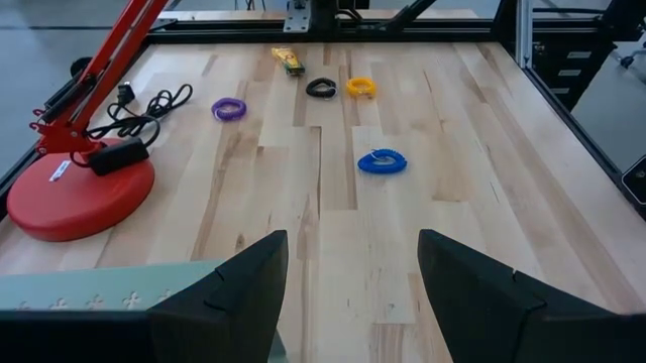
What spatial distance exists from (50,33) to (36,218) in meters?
3.667

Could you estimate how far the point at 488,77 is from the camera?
576 mm

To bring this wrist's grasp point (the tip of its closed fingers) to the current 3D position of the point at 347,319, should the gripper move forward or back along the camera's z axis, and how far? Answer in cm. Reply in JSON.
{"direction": "forward", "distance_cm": 18.0}

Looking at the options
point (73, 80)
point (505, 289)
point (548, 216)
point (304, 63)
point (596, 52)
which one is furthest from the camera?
point (596, 52)

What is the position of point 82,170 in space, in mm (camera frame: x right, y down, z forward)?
(-288, -16, 383)

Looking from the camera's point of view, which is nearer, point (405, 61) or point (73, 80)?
point (73, 80)

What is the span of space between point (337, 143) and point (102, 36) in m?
3.402

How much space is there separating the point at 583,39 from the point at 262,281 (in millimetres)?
860

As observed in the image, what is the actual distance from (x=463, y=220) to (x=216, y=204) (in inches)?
11.12

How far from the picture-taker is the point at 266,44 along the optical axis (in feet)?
2.185

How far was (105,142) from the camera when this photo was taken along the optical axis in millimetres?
419

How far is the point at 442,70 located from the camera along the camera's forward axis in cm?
59.4

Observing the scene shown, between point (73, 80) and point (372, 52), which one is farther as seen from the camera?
point (372, 52)

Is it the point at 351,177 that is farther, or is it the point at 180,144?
the point at 180,144

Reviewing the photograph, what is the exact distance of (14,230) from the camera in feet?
1.175

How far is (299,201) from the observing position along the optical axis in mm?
384

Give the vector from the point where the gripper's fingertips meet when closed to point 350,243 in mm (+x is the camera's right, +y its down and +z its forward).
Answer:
(16, 43, 234)

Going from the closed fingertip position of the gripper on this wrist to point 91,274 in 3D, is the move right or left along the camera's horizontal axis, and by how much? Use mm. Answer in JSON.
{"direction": "left", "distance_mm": 126}

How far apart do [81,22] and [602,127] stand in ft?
14.158

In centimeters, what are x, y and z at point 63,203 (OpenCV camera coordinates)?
(-28.5, 2.0, 35.1)

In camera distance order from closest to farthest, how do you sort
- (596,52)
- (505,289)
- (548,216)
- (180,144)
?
(505,289) < (548,216) < (180,144) < (596,52)

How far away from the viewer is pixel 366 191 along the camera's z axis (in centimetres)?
39.4

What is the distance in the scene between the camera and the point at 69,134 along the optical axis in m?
0.352

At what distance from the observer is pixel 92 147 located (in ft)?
1.235

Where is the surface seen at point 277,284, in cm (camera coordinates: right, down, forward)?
(-1.3, 2.7, 8.9)

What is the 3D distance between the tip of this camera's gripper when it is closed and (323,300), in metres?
0.212

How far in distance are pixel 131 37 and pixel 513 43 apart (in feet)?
2.158
